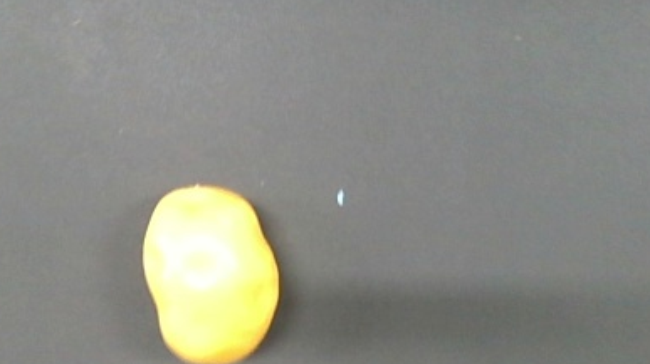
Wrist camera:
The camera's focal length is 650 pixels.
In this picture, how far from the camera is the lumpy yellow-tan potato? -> 320mm.
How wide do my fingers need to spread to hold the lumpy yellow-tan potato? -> 66mm.
